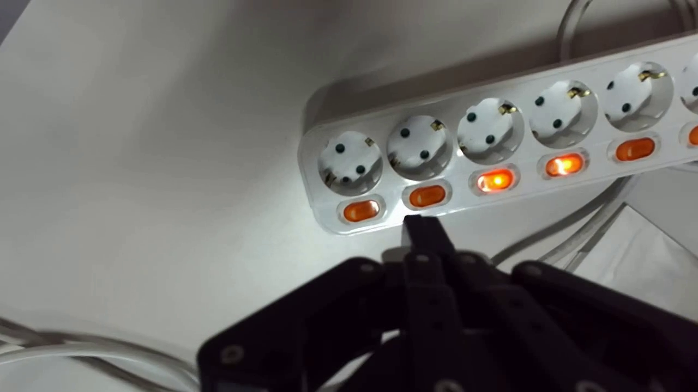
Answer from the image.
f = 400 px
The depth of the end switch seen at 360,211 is 25.1 cm.
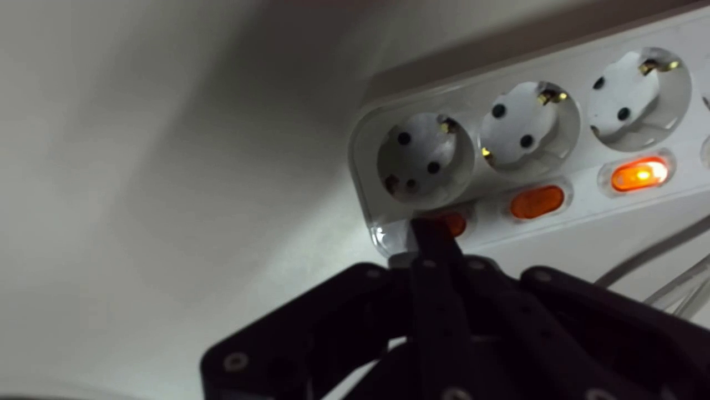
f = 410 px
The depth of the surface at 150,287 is 21.5 cm.
